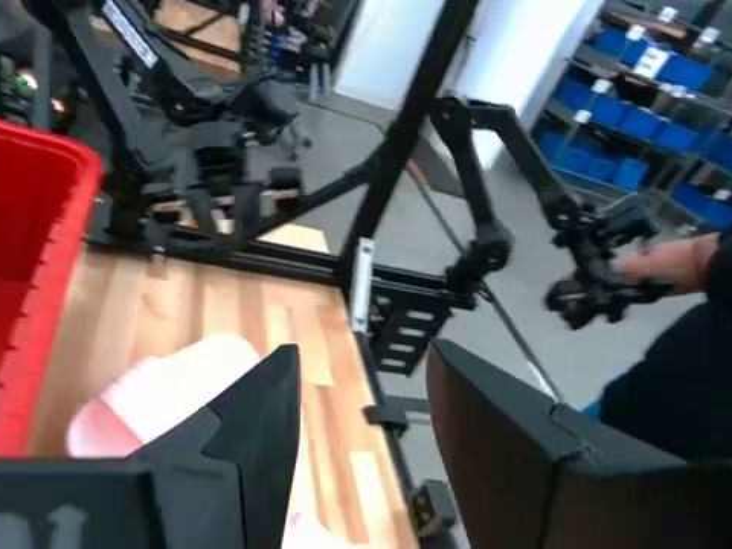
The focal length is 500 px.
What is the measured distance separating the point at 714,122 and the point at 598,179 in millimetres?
1129

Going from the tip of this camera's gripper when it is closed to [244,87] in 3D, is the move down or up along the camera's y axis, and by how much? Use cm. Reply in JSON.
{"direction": "up", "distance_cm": 24.7}

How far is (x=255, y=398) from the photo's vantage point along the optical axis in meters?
0.07

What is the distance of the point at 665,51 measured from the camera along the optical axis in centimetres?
503.4

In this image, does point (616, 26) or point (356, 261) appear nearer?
point (356, 261)

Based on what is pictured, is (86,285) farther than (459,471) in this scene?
Yes

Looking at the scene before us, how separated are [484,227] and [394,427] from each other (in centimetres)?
42.6

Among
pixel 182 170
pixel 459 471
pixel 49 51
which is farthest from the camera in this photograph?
pixel 49 51

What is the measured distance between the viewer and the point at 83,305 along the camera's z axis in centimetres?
60.7

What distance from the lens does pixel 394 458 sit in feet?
2.01

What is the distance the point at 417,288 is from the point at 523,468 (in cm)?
89.1

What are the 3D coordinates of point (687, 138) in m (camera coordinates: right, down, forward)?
(3.267, -1.396, 5.322)

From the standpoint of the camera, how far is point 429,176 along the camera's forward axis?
477.8cm

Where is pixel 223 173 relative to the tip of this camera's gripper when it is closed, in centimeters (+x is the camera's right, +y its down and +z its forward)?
(-16.8, -13.9, 45.8)

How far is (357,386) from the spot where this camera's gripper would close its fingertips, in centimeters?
60.2

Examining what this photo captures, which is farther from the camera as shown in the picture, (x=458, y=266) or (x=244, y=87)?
(x=458, y=266)

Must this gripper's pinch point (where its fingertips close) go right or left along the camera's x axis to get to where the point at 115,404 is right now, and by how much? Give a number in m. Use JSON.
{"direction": "left", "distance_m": 0.245}

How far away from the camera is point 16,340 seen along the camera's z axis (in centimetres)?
30.4

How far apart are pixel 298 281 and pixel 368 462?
35.5cm

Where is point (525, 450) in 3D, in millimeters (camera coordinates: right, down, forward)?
(21, 23, 66)

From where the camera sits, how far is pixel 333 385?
67.8 centimetres

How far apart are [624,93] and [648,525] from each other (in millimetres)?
6181

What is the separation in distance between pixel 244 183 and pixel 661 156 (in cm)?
605.1

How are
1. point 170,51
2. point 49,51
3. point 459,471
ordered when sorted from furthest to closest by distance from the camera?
1. point 49,51
2. point 170,51
3. point 459,471

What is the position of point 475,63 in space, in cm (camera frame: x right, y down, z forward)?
(107.8, -211.6, 506.0)

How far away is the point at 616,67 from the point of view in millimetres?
5146

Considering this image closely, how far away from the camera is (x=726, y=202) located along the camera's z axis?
543.6cm
